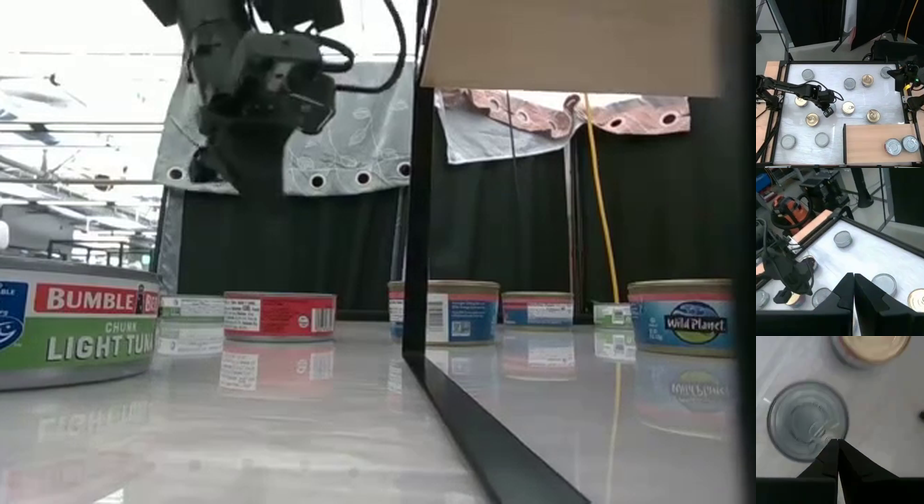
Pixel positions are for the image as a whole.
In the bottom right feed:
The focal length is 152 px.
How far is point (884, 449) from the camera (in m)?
0.220
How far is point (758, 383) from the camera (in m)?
0.176
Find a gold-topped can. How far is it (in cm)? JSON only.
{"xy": [873, 347], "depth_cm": 15.5}
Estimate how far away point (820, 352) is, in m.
0.188
